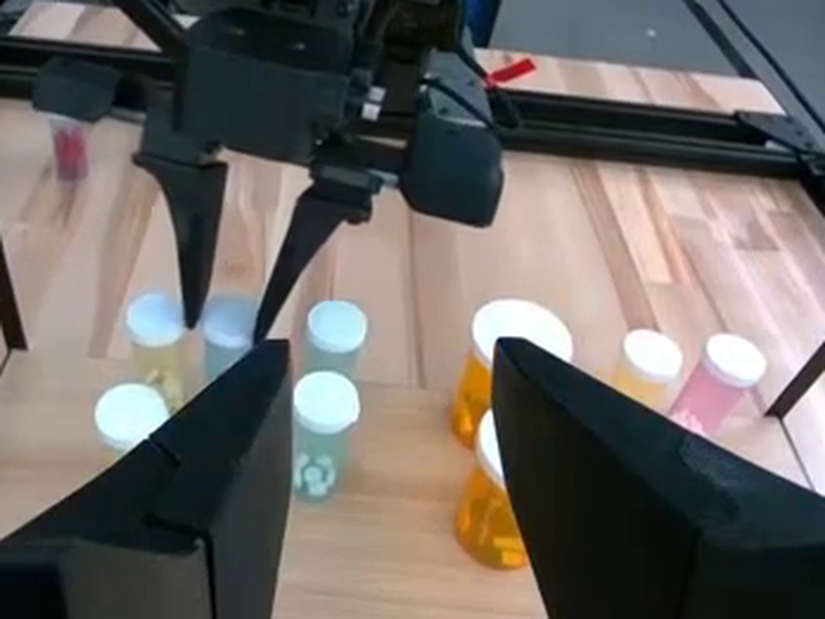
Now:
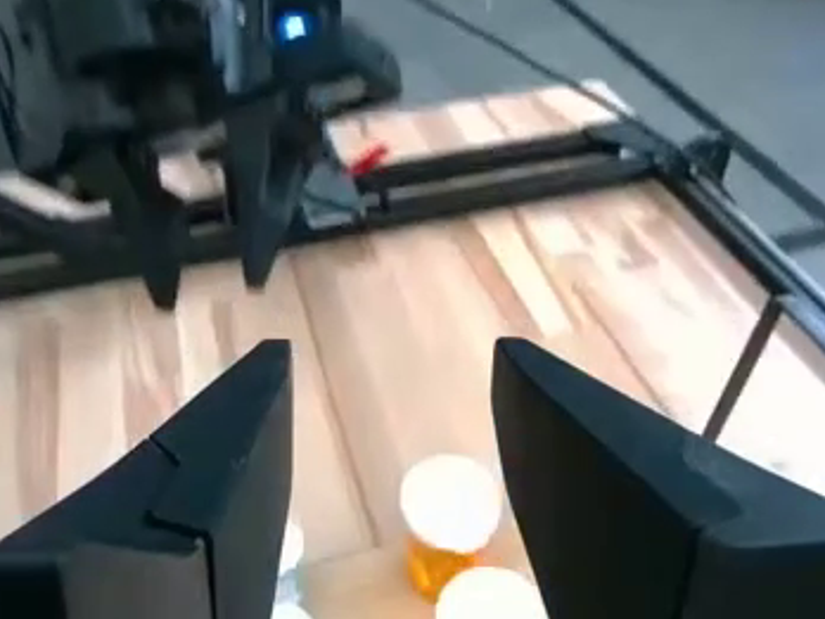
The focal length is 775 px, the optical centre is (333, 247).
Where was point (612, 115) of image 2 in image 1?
[768, 110]
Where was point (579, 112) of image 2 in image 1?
[732, 100]
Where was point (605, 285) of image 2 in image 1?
[716, 255]
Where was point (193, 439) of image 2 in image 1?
on the gripper
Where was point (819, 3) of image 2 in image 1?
out of view
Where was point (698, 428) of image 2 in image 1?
[778, 402]
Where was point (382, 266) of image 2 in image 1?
hidden
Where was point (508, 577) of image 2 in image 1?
hidden
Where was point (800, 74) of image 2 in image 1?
out of view
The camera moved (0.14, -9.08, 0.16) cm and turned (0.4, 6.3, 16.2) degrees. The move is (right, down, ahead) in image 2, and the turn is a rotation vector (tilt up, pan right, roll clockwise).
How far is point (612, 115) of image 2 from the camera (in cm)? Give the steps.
In image 1: (768, 110)
Lens distortion: small
Corrected for the turn = (768, 110) rotated by (-0.4, -6.3, -16.2) degrees = (612, 24)
Disparity in y = 24 - 115 = -91 px
Pixels from centre = 24 - 247 = -223 px
Depth = (focal length × move down - pixels from centre × move ahead) / disparity = (775 × (-9.08) - (-223) × 0.16) / (-91) = (-7037 - (-35.68)) / (-91) = -7001.32 / (-91) = 76.9 cm
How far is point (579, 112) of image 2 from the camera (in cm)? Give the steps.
In image 1: (732, 100)
Lens distortion: small
Corrected for the turn = (732, 100) rotated by (-0.4, -6.3, -16.2) degrees = (578, 23)
Disparity in y = 23 - 112 = -89 px
Pixels from centre = 23 - 247 = -224 px
Depth = (focal length × move down - pixels from centre × move ahead) / disparity = (775 × (-9.08) - (-224) × 0.16) / (-89) = (-7037 - (-35.84)) / (-89) = -7001.16 / (-89) = 78.7 cm
